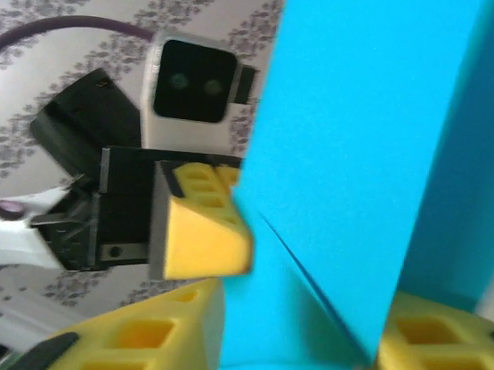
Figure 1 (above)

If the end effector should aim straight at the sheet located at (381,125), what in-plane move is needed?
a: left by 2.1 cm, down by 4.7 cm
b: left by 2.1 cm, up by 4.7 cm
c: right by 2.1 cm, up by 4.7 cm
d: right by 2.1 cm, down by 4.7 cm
c
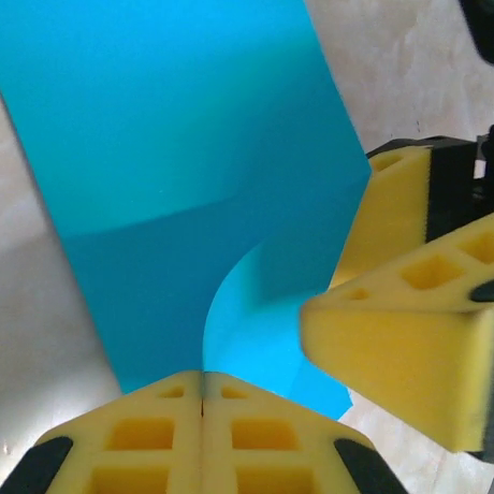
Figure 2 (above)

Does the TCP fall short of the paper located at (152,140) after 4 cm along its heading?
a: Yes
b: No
a
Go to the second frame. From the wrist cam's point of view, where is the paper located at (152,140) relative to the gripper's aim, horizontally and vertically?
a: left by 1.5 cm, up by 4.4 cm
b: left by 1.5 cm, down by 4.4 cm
a
